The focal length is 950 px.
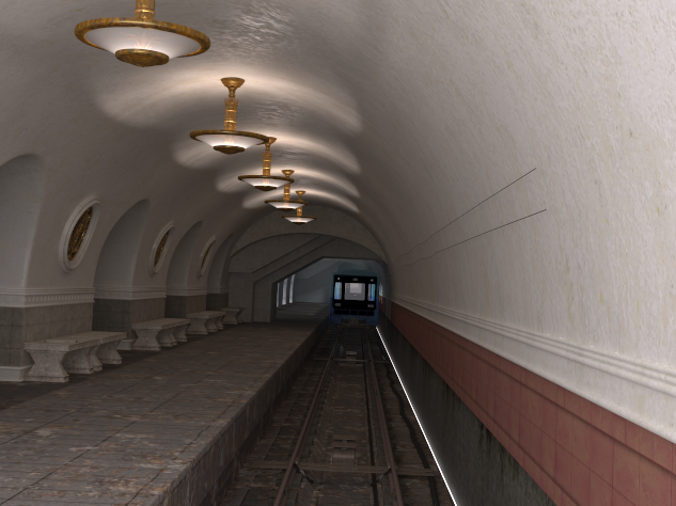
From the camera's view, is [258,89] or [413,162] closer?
[413,162]

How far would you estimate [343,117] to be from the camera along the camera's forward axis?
12443 millimetres

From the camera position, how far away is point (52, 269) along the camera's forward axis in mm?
13682

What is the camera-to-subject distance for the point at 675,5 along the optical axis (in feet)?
9.24

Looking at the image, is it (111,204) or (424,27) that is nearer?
(424,27)

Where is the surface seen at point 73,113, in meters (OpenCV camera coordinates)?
(-3.12, -1.64, 11.13)

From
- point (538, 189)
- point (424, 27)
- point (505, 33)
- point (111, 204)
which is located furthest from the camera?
point (111, 204)

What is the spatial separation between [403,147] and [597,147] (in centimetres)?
682

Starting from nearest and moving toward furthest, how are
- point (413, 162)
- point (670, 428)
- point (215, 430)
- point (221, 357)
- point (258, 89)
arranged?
point (670, 428)
point (215, 430)
point (413, 162)
point (258, 89)
point (221, 357)

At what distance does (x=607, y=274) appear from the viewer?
4.32 m

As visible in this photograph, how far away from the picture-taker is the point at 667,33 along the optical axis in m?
2.94

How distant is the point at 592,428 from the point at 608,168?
1.38m

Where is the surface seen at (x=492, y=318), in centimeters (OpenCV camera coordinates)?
(132, 56, 808)

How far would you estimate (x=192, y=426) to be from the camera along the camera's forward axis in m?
9.47

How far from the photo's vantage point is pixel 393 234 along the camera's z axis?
21350mm

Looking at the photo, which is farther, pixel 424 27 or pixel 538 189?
pixel 424 27

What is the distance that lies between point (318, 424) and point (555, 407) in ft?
38.3

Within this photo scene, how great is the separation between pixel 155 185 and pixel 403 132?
7.96 metres

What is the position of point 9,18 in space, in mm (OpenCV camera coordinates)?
(-2804, -1999, 8026)

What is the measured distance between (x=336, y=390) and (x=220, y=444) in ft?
46.4

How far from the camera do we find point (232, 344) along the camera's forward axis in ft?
70.4

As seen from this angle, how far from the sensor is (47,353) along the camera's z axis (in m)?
12.7

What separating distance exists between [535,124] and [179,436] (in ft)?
17.0
